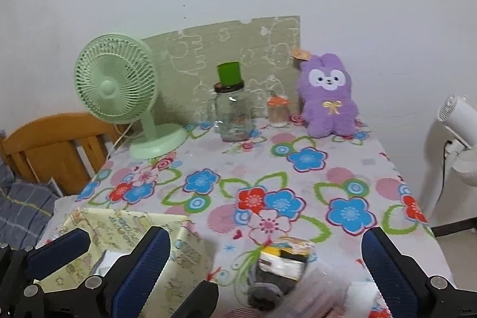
How broad is the purple plush rabbit in cm? 13.4cm
From where this photo was taken, how far away is the purple plush rabbit in cm? 55.7cm
